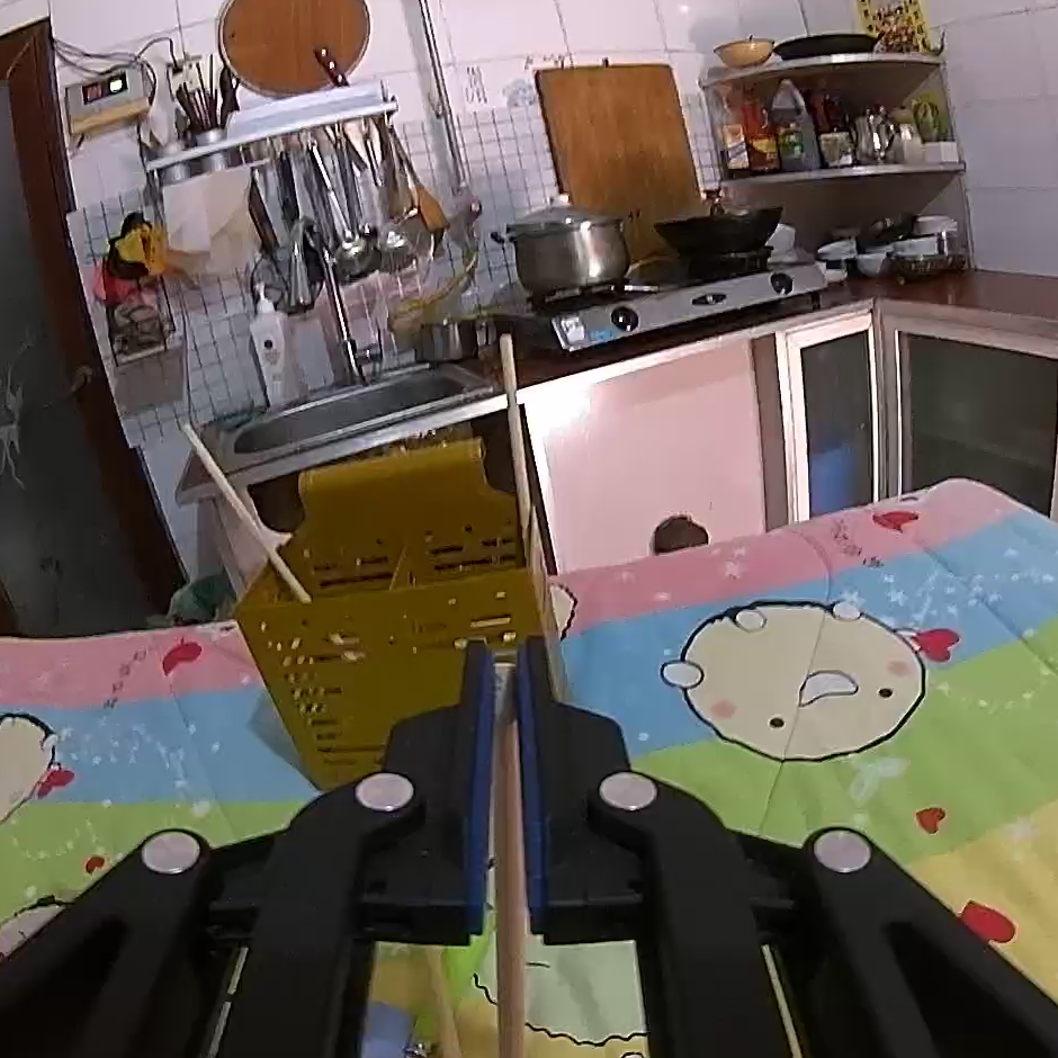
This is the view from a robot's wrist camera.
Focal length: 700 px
Could you tell me the width of the steel pot @ (x=563, y=247)? Measure in meters.
0.24

camera to the stick @ (x=450, y=1029) distance pls
Measure in meters.
0.21

